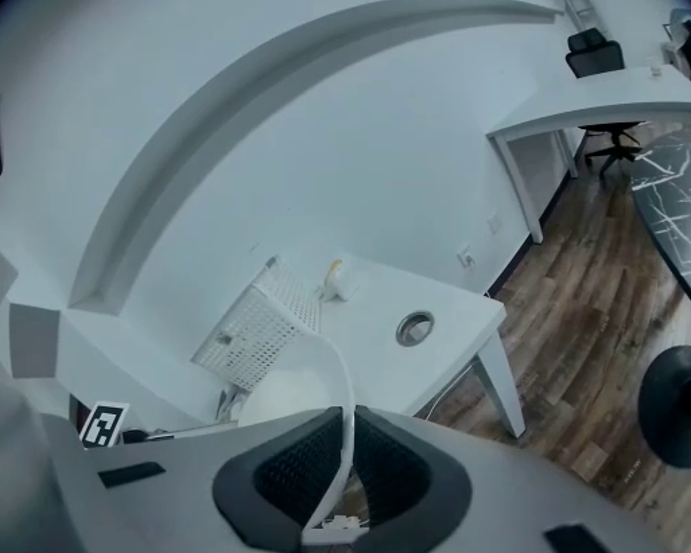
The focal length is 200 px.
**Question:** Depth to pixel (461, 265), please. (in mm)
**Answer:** 896mm

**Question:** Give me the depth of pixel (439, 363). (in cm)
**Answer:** 21.8cm

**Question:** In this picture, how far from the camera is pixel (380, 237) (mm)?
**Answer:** 769mm

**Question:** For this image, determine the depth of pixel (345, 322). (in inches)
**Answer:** 18.0in

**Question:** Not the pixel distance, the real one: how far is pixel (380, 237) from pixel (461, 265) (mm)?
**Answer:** 446mm

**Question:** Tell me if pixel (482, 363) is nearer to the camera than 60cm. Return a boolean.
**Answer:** true

